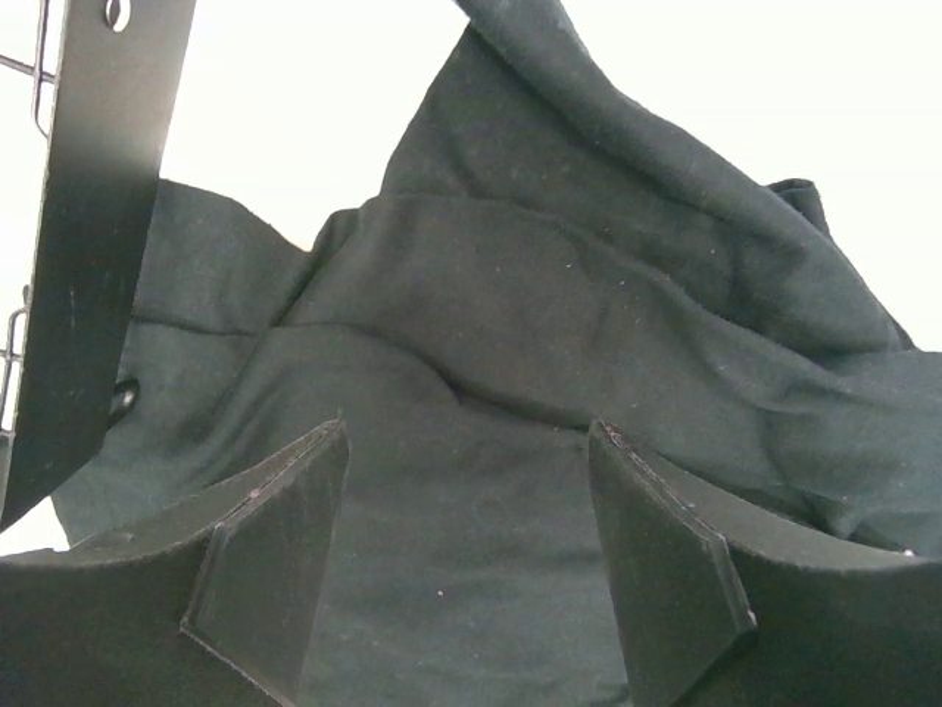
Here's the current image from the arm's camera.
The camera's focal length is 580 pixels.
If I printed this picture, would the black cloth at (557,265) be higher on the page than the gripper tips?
Yes.
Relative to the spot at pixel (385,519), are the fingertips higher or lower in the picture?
Higher.
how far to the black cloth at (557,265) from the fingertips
6.8 centimeters.
